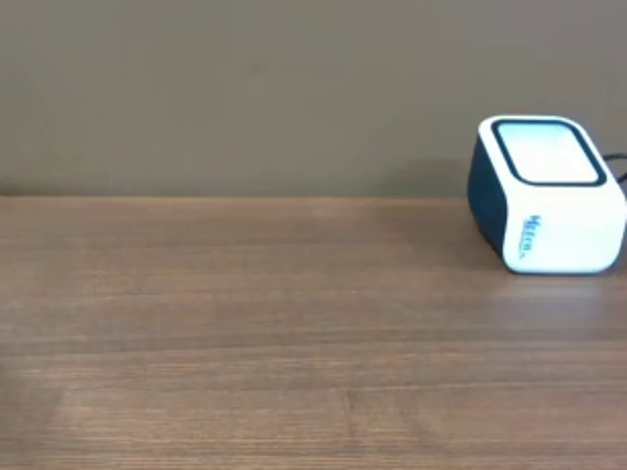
From where the picture was taken, point 133,35 is about 55.8 cm away.
Looking through the camera, point 11,13 is about 53.5 cm away.
Point 127,226 has a depth from the camera of 54.6 cm.
The depth at point 322,373 is 39.2 cm.
Between point 524,365 and point 21,92, the one lying at greater depth is point 21,92.
Judging by eye, point 129,29 is 55.5 cm from the camera.
